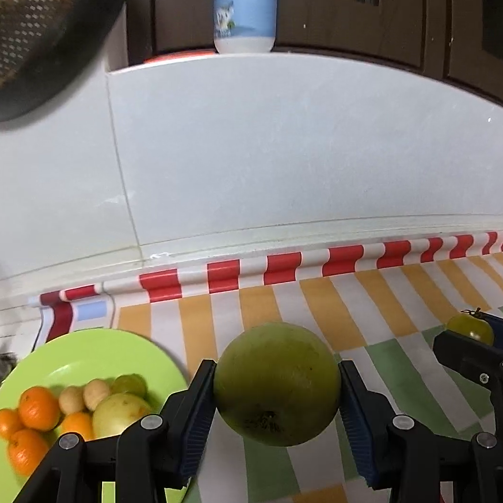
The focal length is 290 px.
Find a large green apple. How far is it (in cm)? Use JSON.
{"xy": [277, 384], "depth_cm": 9.1}
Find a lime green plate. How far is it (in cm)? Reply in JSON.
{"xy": [89, 355], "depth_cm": 23.6}
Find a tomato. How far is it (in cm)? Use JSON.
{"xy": [469, 327], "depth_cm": 13.1}
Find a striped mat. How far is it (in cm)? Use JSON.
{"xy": [375, 302], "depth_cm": 31.4}
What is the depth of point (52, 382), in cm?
21.1
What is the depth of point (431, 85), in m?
0.233
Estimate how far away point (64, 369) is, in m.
0.224
